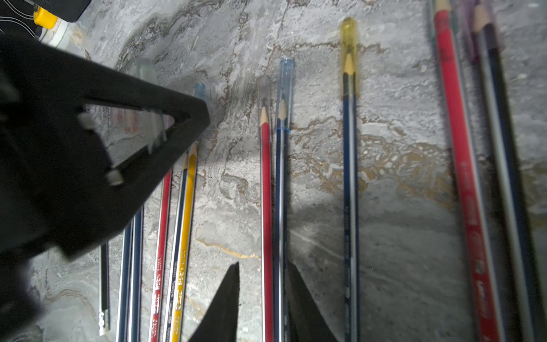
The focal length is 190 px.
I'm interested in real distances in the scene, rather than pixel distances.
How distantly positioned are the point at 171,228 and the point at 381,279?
0.16 meters

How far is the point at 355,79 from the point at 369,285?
0.11 metres

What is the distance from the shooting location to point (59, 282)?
24.7 centimetres

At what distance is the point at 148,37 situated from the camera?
0.764ft

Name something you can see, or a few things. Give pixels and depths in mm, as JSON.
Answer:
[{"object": "blue pencil", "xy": [280, 192], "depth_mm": 124}]

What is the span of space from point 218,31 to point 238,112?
8.4cm

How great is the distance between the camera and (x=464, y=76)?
0.304ft

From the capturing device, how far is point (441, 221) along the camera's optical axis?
3.50 inches

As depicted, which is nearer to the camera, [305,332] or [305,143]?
[305,332]

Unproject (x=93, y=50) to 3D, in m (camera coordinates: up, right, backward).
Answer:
(0.173, -0.271, -0.302)

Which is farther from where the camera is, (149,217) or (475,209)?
(149,217)

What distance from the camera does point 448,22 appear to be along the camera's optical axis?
0.09 meters

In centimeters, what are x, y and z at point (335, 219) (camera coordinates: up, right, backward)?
(-2.8, 4.0, -11.0)

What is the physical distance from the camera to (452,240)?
8.6 cm

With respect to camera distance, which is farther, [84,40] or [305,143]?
[84,40]

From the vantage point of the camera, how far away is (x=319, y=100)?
4.89 inches

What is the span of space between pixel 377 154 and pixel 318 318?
8.0 cm

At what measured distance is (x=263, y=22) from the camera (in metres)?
0.15
